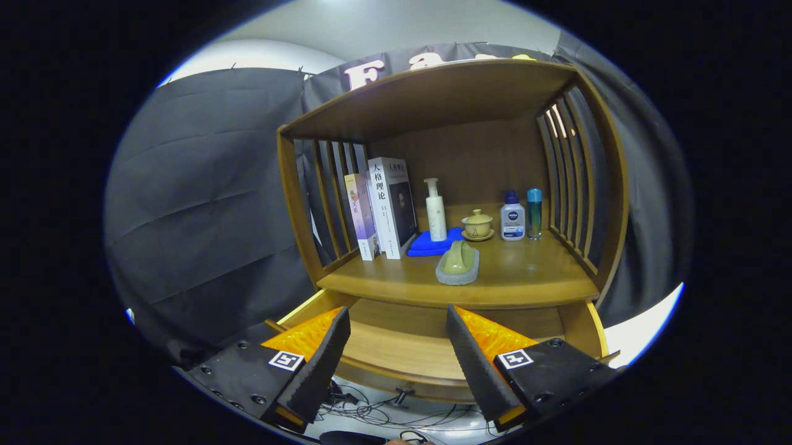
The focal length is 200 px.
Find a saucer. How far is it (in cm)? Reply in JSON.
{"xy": [482, 238], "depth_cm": 47.5}
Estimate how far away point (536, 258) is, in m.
0.337
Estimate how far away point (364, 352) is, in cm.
30.9
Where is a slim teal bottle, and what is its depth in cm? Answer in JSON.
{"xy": [534, 193], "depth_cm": 38.9}
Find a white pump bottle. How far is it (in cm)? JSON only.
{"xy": [435, 211], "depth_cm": 48.8}
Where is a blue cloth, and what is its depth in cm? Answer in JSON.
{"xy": [424, 248], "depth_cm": 46.3}
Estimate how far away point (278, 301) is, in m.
0.779
